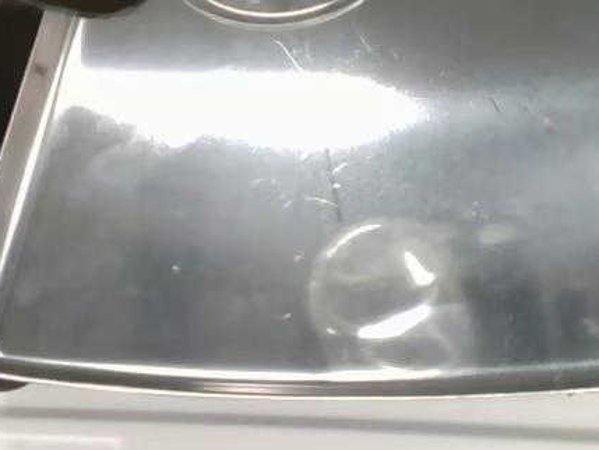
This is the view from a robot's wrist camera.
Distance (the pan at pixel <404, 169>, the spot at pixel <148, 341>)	7.4 centimetres
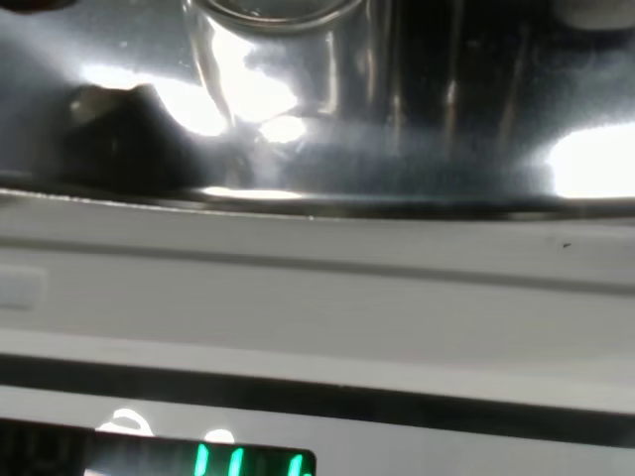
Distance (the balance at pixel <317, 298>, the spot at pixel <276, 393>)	2.0 centimetres
